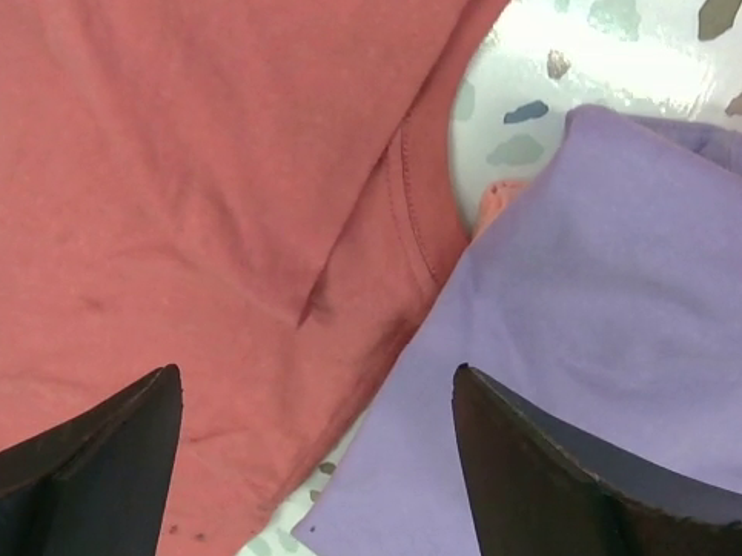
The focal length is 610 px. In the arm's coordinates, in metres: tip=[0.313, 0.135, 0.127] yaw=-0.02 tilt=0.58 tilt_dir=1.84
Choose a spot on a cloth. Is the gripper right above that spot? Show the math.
Cloth: at (627, 295)
Spot straight below the gripper: (368, 259)
Offset right in the image ≈ 0.090 m
Offset up in the image ≈ 0.006 m, ignoring height (the point only appears below the landing spot because of the viewpoint)
Image right, in the arm's axes = (cos(yaw), sin(yaw)) = (cos(-0.02), sin(-0.02)) = (1.000, -0.020)
Image up, in the arm's axes = (-sin(yaw), cos(yaw)) = (0.020, 1.000)
Move = offset right × image right + offset up × image up = 0.090 × (1.000, -0.020) + 0.006 × (0.020, 1.000) = (0.090, 0.004) m
New position = tip + move = (0.313, 0.135) + (0.090, 0.004) = (0.403, 0.139) m
Length of the move = √(0.090² + 0.004²) = 0.090 m
Lined up (within 0.02 m)? 0.090 ≥ 0.02, so no
